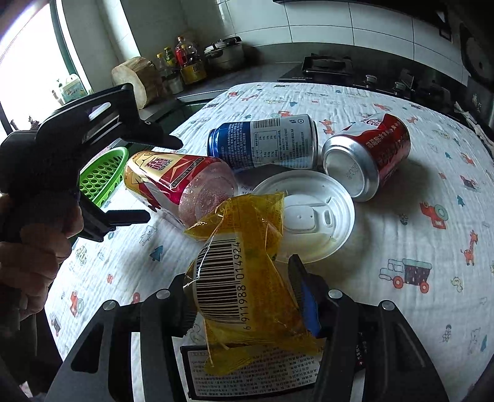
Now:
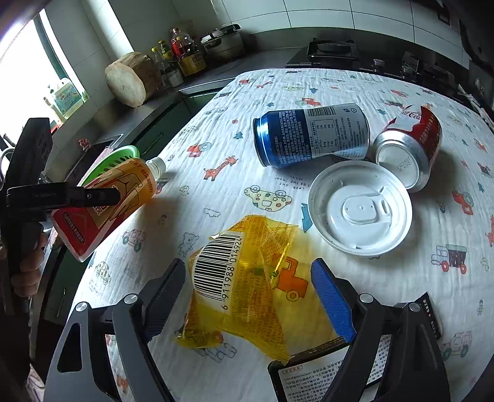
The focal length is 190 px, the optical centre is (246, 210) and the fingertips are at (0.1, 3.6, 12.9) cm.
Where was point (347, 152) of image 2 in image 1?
[291, 162]
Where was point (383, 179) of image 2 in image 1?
[330, 189]
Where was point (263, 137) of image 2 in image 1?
[213, 146]
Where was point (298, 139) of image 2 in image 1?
[241, 149]
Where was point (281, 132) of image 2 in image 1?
[227, 142]
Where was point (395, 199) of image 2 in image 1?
[340, 209]
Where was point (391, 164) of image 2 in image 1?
[340, 172]
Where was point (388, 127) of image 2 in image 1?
[337, 134]
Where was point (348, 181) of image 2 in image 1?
[293, 191]
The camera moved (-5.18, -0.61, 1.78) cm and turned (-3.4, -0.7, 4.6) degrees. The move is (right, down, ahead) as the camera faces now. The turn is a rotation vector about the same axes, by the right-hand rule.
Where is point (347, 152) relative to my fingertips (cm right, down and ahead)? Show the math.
Same point in image 1: (291, 162)
Lens distortion: too large to triangulate
Depth ≈ 14.5 cm
Right of the camera ≈ 8.9 cm
Down from the camera ≈ -5.1 cm
From the fingertips = (right, down, depth) - fingertips = (8.9, -5.1, 14.5) - (0.1, 3.6, 12.9) = (8.8, -8.7, 1.6) cm
If I closed now, would that point be between the fingertips? no
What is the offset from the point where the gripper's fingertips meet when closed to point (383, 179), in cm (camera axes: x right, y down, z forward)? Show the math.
Same point in image 1: (330, 189)
Lens distortion: too large to triangulate
Depth ≈ 14.3 cm
Right of the camera ≈ 12.9 cm
Down from the camera ≈ -2.9 cm
From the fingertips = (right, down, depth) - fingertips = (12.9, -2.9, 14.3) - (0.1, 3.6, 12.9) = (12.8, -6.5, 1.4) cm
If I closed now, would that point be between the fingertips? no
